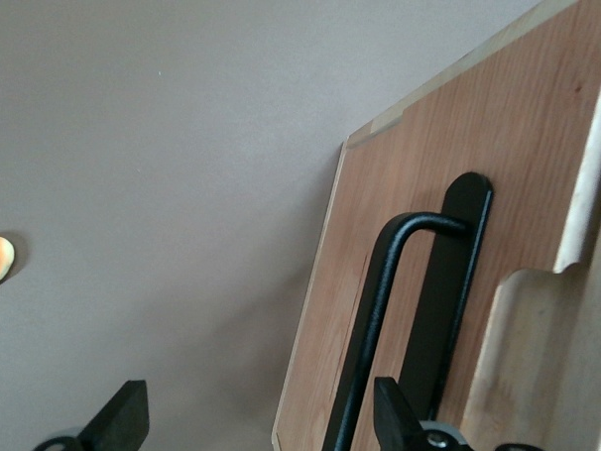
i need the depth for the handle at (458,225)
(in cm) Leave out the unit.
15.3

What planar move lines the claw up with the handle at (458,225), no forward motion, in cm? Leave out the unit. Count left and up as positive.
-8.1, 6.0

